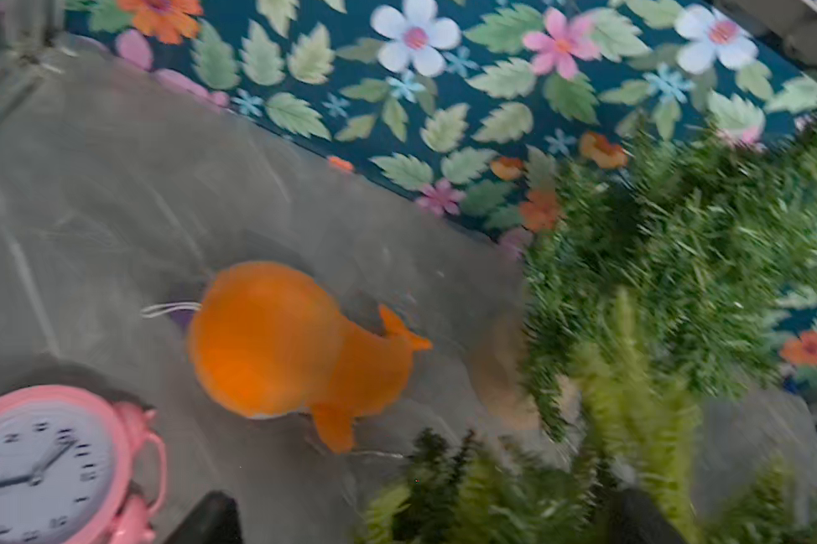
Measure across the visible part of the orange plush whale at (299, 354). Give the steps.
Actual span ≈ 18.0 cm
Edge pixels: (197, 313), (398, 395)
Span in the image = √((398 - 197)² + (395 - 313)²) = 217 px
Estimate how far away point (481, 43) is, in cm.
56.6
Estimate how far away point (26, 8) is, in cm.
54.7
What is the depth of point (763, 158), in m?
0.399
